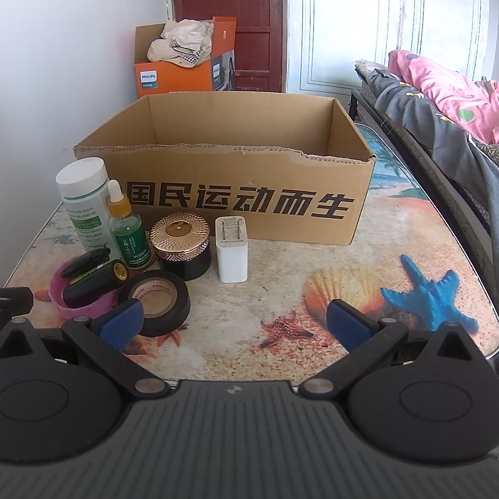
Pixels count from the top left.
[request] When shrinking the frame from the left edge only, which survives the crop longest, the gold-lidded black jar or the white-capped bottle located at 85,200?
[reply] The gold-lidded black jar
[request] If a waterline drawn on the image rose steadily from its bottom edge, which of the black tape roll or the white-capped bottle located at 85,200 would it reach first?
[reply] The black tape roll
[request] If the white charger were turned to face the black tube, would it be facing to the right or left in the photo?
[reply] Left
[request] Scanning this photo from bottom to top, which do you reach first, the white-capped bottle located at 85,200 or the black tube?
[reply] The black tube
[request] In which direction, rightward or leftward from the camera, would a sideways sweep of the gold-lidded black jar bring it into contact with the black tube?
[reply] Leftward
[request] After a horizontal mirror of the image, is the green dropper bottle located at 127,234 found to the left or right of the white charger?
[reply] Right
